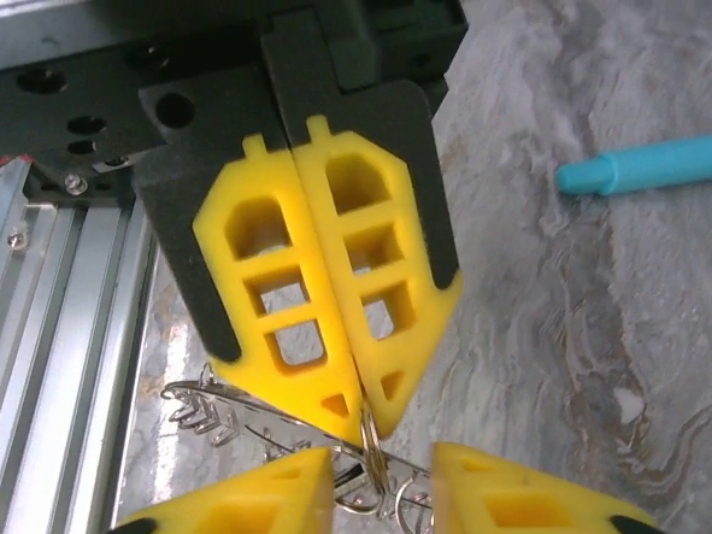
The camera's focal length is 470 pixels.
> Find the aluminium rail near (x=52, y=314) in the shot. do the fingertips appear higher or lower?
Lower.
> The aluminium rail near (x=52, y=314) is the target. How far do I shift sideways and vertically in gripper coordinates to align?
199 millimetres to the left, then 62 millimetres down.
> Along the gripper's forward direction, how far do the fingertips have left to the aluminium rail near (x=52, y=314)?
About 181 millimetres.
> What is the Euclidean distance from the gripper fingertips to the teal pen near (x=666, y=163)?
About 349 millimetres.
